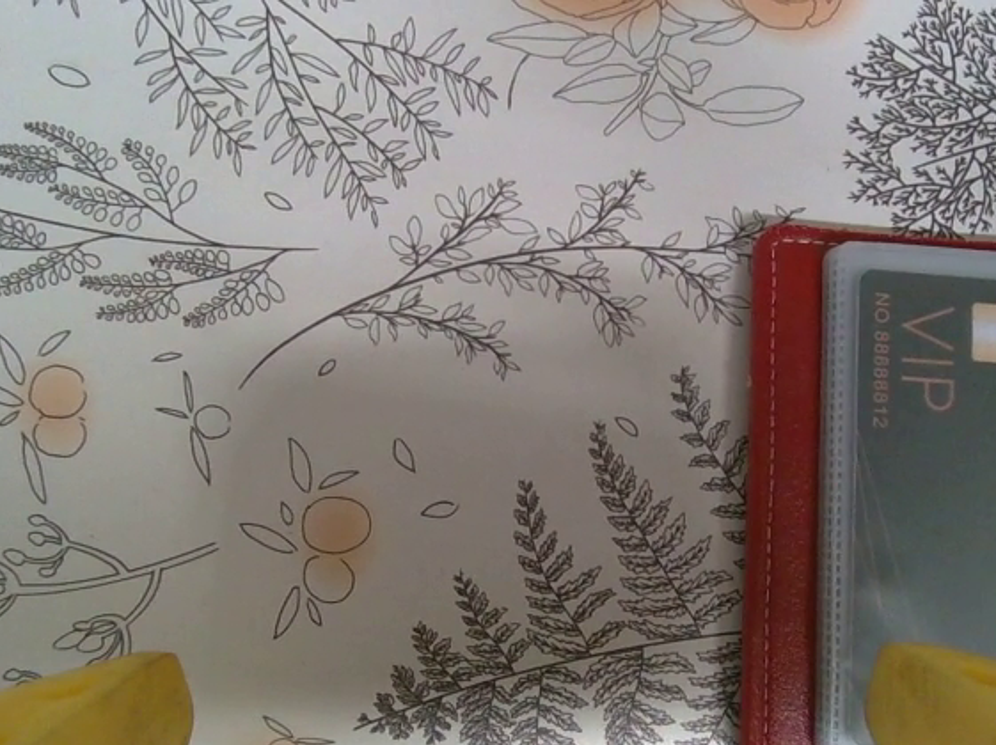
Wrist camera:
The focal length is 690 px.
Could you work out the full three-part move from my fingertips to the VIP card at x=947, y=408?
Answer:
right 77 mm, then up 20 mm, then forward 46 mm
I need the distance from the fingertips to the card holder at x=785, y=533.
Answer:
about 60 mm
